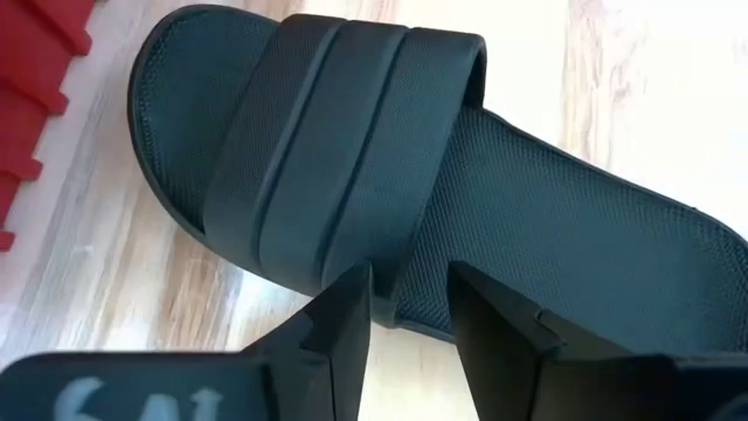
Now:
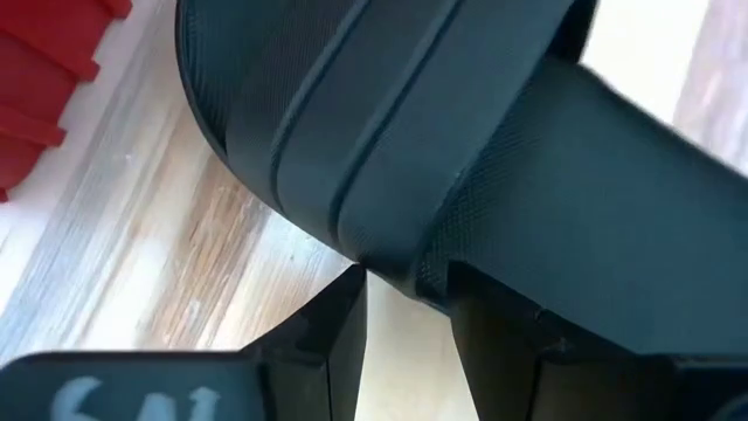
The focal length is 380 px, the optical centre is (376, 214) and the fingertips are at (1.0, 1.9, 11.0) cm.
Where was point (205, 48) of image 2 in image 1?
[161, 137]
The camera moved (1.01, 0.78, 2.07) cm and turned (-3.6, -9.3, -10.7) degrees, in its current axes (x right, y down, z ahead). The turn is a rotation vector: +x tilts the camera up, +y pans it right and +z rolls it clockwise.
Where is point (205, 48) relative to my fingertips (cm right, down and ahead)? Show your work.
Match in image 1: (161, 137)
Lens distortion: small
With the camera's turn undone = (161, 137) rotated by (3.6, 9.3, 10.7) degrees = (252, 87)
Shift in x = 252 - 205 = 47 px
Pixels from centre = 252 - 376 = -124 px
Depth = (focal length * move right - pixels from centre * move ahead) / shift = (380 * 1.01 - (-124) * 2.07) / 47 = (383.8 - (-256.68)) / 47 = 640.48 / 47 = 13.6 cm
Right of the camera = (x - centre x) * depth / focal length = (205 - 376) * 13.6 / 380 = -6.1 cm
Down from the camera = (y - centre y) * depth / focal length = (48 - 214) * 13.6 / 380 = -5.9 cm
Offset = (right, down, depth) - fingertips = (-6.1, -5.9, 13.6) - (1.0, 1.9, 11.0) = (-7.1, -7.8, 2.6) cm
Is that point where the fingertips would close? no
